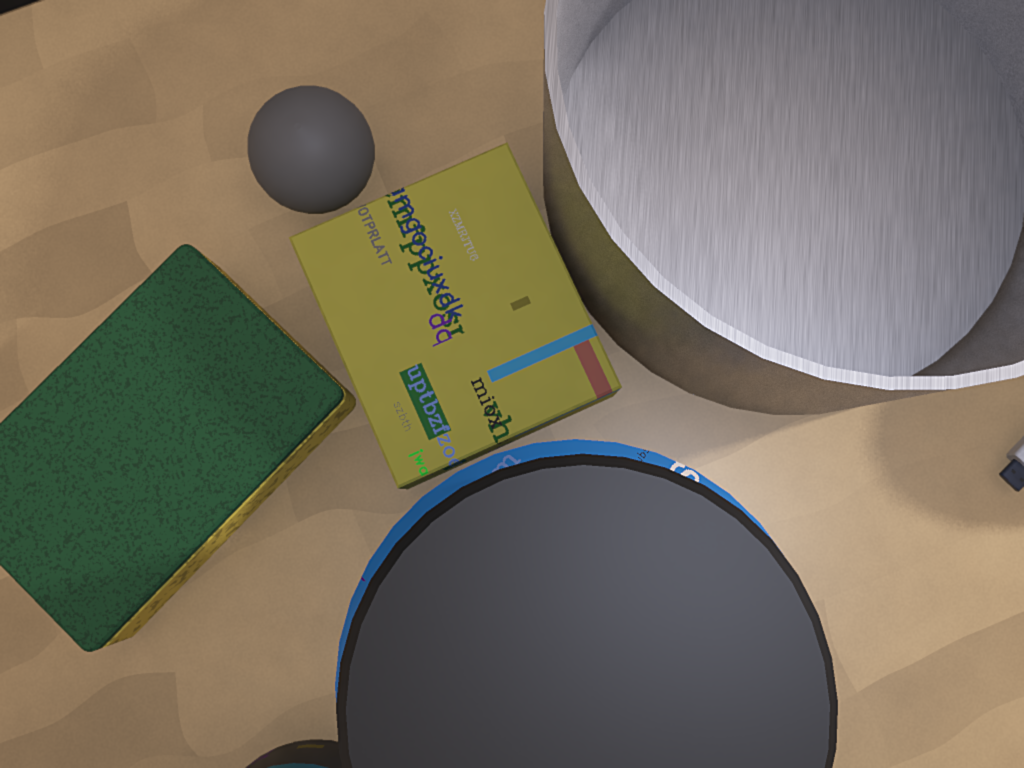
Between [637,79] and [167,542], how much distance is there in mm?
212

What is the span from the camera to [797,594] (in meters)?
0.153

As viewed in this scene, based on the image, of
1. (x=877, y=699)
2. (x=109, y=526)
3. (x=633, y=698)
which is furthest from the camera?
(x=877, y=699)

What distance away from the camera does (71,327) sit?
1.026 feet

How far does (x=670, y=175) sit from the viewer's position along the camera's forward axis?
1.031 ft

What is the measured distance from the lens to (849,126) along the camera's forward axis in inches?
12.44

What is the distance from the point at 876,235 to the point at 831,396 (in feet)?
0.316

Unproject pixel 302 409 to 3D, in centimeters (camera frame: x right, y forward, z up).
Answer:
(-6.2, 28.0, -0.8)

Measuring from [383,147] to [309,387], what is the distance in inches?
3.63

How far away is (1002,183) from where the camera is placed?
1.029 feet

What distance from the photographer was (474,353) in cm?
28.2

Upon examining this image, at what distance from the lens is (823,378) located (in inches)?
8.43

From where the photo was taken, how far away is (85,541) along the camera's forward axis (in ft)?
0.902

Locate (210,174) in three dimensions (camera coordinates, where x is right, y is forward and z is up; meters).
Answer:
(-0.102, 0.319, 0.071)

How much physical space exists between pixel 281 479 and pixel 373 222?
8.7 centimetres

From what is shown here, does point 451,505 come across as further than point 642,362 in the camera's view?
No

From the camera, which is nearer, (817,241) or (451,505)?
(451,505)
